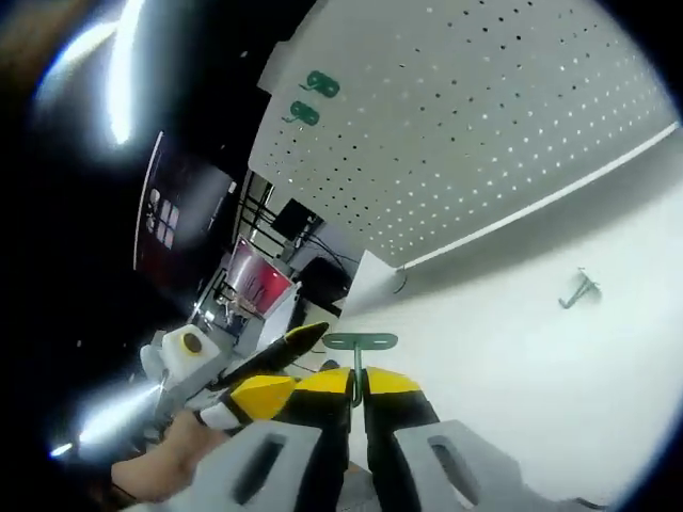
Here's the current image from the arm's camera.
The white pegboard mounting plate at <480, 117> and the green hook assembly at <360, 344>: which is further from the camera?
The white pegboard mounting plate

Who is nearer to the camera, the spot at pixel <369, 181> or the spot at pixel <407, 122>?
The spot at pixel <407, 122>

Could you check which is nearer to the camera, the spot at pixel <540, 194> or the spot at pixel <466, 252>?
The spot at pixel <540, 194>

From the camera, how far is the spot at pixel <323, 258>? Roughly is fine. Don't use digits.
Two hundred sixty-one centimetres

The spot at pixel <544, 209> is how far from the camera? Roughly is fine. Don't use digits.
Twenty-two centimetres

Depth of the spot at pixel <495, 340> from the viewer? Roughly is fine. Don't use digits.
Twenty-one centimetres

